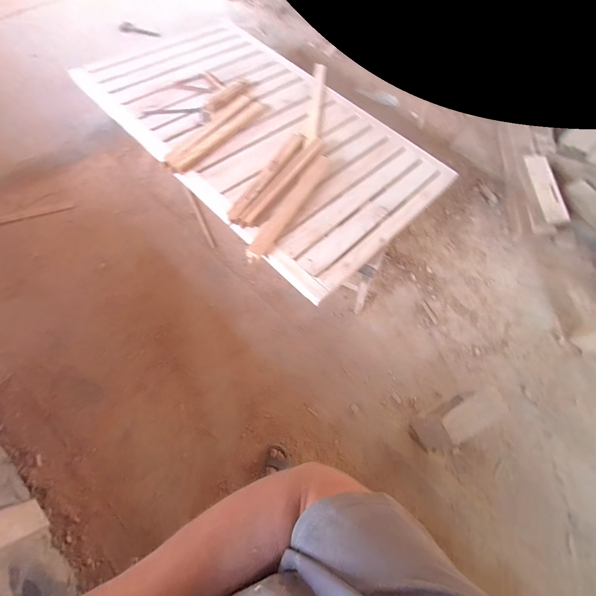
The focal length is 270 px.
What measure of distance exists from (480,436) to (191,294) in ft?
5.360

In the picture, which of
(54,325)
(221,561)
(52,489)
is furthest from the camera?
(54,325)

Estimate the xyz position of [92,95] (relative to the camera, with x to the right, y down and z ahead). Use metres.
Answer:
(-1.051, -1.037, 1.404)

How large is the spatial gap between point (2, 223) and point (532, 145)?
3584 millimetres

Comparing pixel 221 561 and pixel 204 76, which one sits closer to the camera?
pixel 221 561

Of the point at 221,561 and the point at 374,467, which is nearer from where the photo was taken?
the point at 221,561

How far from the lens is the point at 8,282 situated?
59.39 inches

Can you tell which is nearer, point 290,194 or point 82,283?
point 290,194

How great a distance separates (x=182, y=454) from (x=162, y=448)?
0.093 m

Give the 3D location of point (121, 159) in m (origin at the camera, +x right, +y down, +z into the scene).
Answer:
(-1.261, -0.992, 1.965)

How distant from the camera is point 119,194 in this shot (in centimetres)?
185.4

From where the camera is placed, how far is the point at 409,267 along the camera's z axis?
1740 millimetres

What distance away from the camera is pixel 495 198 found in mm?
2047

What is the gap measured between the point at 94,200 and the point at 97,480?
1.645 m

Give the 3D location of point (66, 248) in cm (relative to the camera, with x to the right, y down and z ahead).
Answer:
(-138.5, -29.8, 164.4)

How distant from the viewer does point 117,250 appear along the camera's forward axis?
5.504ft

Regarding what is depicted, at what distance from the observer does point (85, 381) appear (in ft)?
4.427

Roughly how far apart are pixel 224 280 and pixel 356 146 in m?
1.009

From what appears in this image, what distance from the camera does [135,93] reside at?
1475 mm

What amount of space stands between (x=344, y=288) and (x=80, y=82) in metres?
1.792

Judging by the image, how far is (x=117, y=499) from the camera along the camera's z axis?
1144 mm

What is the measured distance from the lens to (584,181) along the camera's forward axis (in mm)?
1853

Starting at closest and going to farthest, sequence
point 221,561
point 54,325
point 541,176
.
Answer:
point 221,561 < point 54,325 < point 541,176
